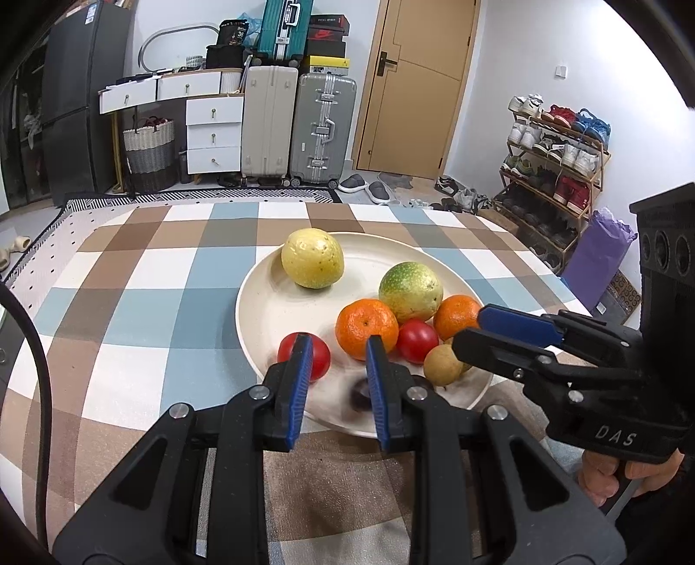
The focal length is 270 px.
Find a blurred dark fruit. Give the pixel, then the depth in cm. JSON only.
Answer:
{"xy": [361, 393], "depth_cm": 15.7}

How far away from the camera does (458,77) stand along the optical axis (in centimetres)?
171.0

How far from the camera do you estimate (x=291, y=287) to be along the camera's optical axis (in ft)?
0.73

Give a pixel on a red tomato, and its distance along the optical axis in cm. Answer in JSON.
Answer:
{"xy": [322, 354], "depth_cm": 15.1}

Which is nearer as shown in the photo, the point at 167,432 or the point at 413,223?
the point at 167,432

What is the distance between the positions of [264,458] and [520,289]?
336mm

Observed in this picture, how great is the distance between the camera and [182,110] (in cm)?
127.1

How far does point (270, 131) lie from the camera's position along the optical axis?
136.7 centimetres

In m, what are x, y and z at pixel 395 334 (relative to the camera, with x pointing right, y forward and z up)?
(0.036, 0.167, -0.041)

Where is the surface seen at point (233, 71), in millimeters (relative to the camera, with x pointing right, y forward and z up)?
(-605, 1114, 1142)

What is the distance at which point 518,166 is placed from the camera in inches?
50.34

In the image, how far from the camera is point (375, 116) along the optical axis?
6.150 feet

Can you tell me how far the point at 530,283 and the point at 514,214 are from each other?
1.37m

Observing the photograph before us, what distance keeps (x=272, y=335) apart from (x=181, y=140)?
5.870ft

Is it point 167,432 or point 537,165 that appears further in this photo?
point 537,165

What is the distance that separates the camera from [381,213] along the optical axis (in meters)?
0.39

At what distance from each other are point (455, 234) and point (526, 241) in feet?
4.45

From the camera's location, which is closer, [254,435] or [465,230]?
[254,435]

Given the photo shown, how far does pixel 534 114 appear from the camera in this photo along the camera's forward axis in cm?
104.6
